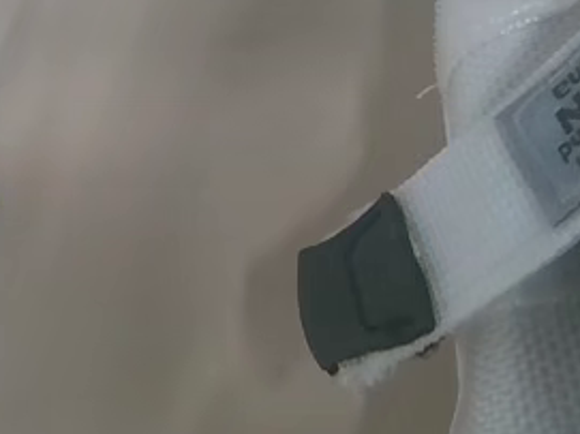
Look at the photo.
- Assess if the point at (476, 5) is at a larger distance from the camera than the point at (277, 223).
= no
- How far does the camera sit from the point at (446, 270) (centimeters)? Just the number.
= 10
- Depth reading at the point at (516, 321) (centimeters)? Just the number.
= 10
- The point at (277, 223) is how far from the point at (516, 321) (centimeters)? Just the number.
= 5
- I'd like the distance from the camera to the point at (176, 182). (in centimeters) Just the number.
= 15
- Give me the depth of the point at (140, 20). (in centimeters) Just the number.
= 17
